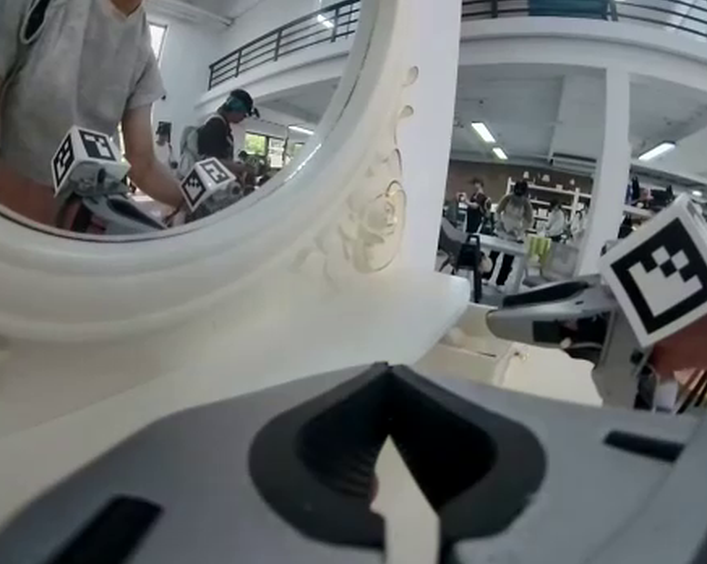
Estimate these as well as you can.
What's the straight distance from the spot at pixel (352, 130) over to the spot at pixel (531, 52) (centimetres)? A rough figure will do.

263

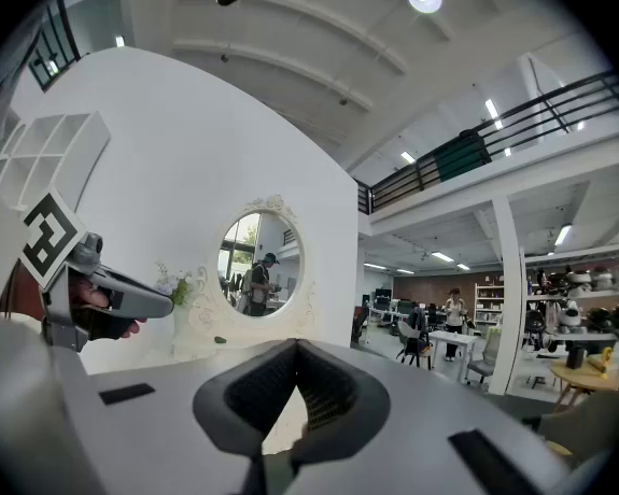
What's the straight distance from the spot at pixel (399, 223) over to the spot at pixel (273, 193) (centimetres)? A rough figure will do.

271

